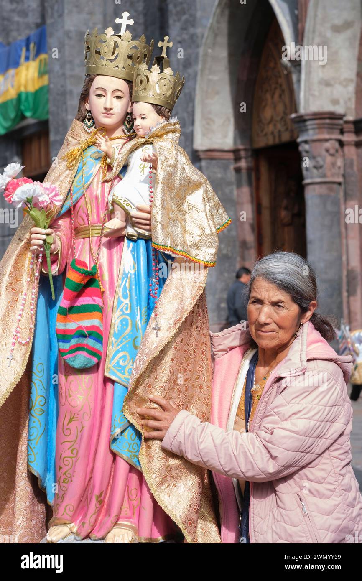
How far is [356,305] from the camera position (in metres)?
9.27

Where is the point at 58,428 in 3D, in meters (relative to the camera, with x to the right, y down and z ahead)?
(-0.52, 0.58, 3.41)

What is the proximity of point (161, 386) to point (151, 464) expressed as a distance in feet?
0.99

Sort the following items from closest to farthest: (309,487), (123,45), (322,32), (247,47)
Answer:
1. (309,487)
2. (123,45)
3. (322,32)
4. (247,47)

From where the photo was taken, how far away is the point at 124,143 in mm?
3520

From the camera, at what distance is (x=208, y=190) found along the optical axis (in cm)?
339

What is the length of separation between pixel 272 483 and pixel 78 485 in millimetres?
839

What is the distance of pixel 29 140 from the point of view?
15828 mm

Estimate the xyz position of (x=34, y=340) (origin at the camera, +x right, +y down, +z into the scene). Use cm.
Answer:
(-65, 22, 355)

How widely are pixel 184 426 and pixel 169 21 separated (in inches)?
342

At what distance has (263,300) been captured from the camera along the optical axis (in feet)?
10.0

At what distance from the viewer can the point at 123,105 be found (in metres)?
3.52

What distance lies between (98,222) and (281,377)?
3.53ft

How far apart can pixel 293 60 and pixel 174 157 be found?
606 centimetres

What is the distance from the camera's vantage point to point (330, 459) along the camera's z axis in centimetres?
294

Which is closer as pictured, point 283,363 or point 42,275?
point 283,363

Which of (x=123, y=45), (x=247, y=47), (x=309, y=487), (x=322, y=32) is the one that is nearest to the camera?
(x=309, y=487)

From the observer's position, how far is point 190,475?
3.20 meters

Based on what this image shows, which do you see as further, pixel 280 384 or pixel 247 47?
pixel 247 47

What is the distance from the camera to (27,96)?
14.2m

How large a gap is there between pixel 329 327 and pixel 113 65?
1438 millimetres

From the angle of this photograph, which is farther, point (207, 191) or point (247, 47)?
point (247, 47)
